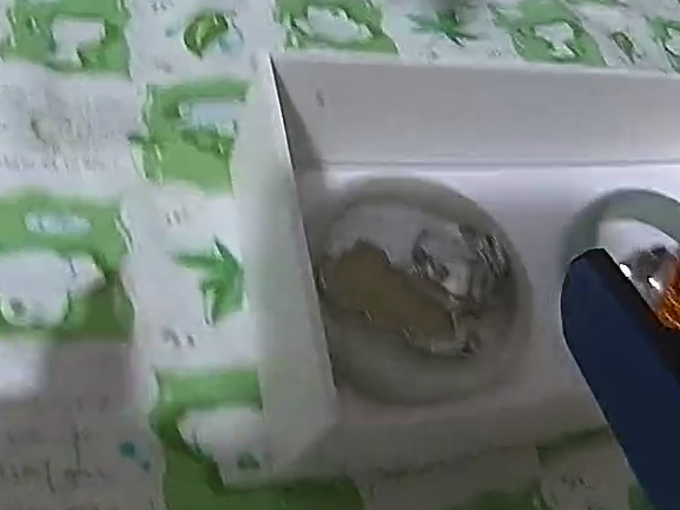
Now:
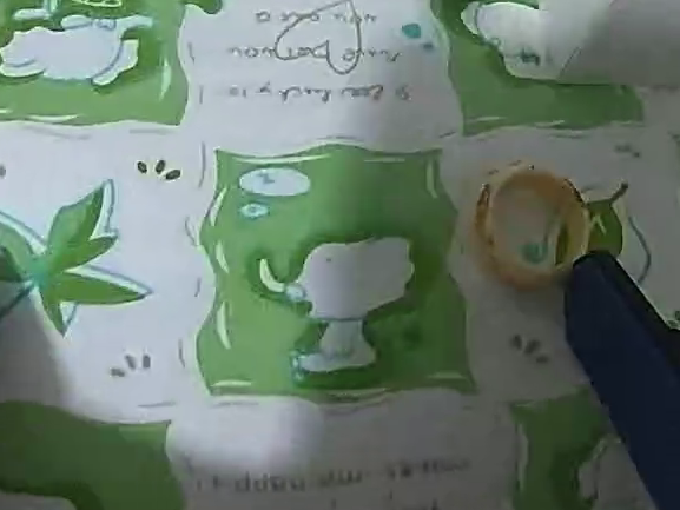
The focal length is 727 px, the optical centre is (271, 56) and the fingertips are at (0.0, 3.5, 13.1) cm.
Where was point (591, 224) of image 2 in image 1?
out of view
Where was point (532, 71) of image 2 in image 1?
[248, 478]
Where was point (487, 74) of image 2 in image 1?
[201, 488]
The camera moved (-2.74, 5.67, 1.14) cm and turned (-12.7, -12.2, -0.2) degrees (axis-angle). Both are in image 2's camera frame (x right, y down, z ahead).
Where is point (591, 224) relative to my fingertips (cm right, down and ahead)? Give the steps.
Match in image 1: out of view, so can't triangulate
Estimated depth ~ 12.4 cm
Right of the camera ~ 6.0 cm
Down from the camera ~ 3.1 cm
Offset = (right, down, depth) - fingertips = (6.0, 3.1, 12.4) - (0.0, 3.5, 13.1) = (6.0, -0.4, -0.7) cm
If I closed now, would that point be between the fingertips? no
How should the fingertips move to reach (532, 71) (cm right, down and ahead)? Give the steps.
Match in image 1: (248, 478)
Lens distortion: too large to triangulate
Estimated depth ~ 14.3 cm
Right of the camera ~ 5.4 cm
Down from the camera ~ 0.3 cm
Offset = (right, down, depth) - fingertips = (5.4, 0.3, 14.3) - (0.0, 3.5, 13.1) = (5.4, -3.2, 1.2) cm
If I closed now, would that point be between the fingertips? no
